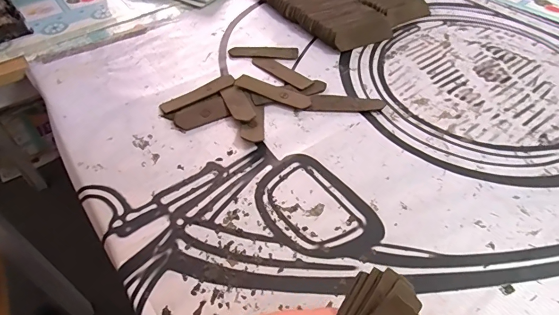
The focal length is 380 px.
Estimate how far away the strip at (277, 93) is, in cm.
49.2
